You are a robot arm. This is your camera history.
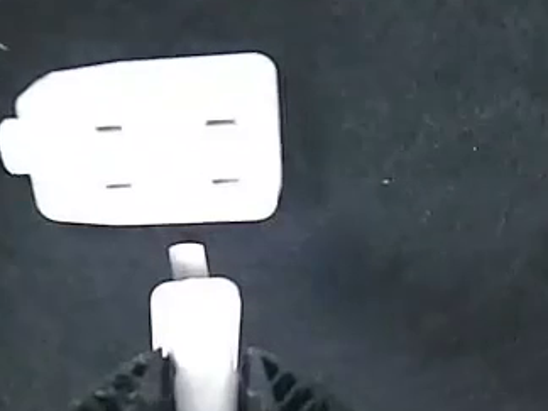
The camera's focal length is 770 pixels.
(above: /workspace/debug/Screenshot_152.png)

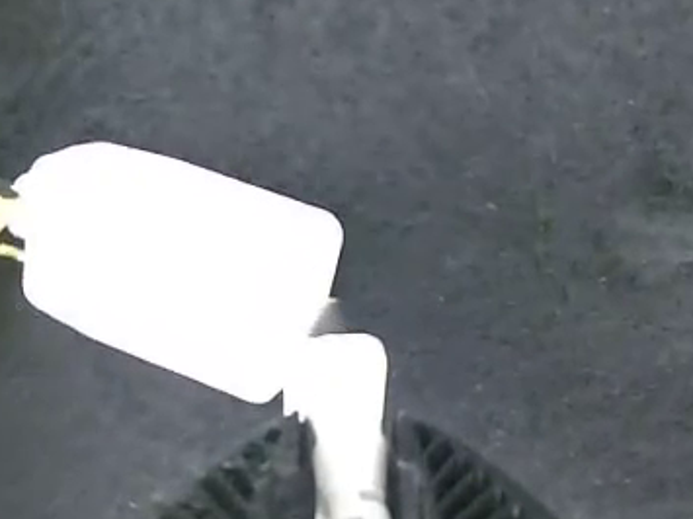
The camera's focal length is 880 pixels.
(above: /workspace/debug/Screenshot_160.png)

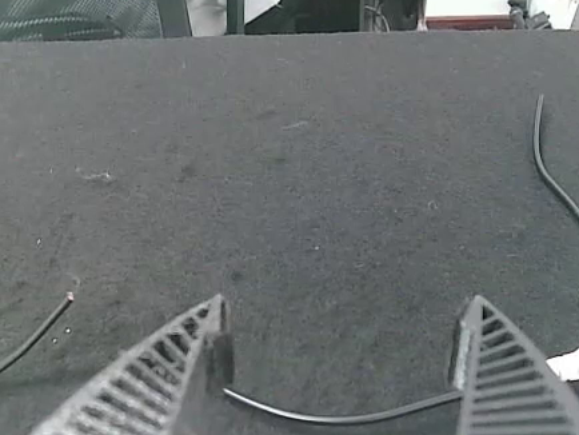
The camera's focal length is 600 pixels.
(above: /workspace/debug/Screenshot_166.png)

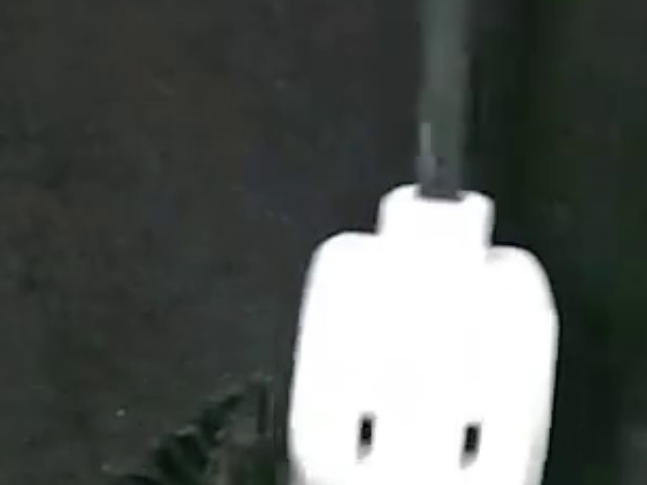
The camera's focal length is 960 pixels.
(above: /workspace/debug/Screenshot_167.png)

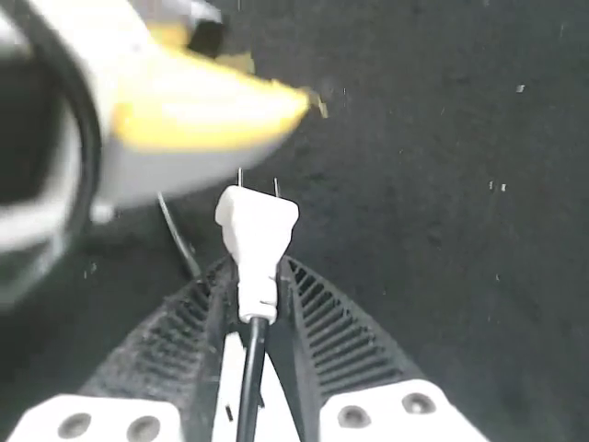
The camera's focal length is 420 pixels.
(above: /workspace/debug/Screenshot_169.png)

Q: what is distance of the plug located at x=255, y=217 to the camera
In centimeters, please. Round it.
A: 12 centimetres
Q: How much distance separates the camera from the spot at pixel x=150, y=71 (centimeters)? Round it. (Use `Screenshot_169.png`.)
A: 7 centimetres
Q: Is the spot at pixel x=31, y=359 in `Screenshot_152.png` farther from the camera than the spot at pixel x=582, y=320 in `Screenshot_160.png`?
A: yes
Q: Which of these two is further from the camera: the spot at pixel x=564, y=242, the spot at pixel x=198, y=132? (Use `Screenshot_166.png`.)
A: the spot at pixel x=198, y=132
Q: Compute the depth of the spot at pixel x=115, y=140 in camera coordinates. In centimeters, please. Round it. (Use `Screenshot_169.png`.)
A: 7 centimetres
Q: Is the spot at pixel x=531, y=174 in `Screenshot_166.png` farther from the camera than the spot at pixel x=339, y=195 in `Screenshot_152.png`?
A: yes
